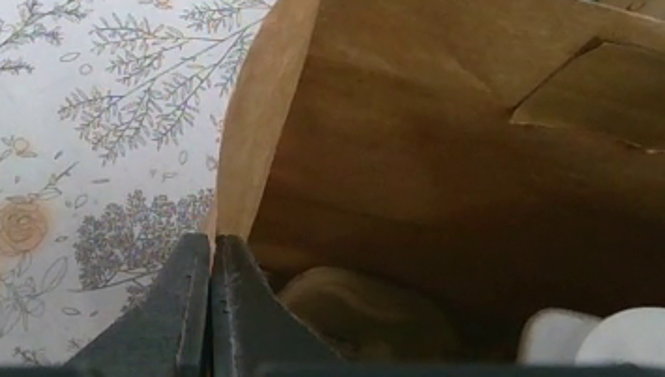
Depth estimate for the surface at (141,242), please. About 16.4 inches
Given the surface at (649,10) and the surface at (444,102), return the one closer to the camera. The surface at (444,102)
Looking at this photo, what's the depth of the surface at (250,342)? About 3.6 inches
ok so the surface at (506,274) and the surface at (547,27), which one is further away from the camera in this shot The surface at (506,274)
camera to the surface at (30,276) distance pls About 15.6 inches
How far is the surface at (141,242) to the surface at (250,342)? About 13.3 inches
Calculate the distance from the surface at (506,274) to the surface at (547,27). About 5.4 inches
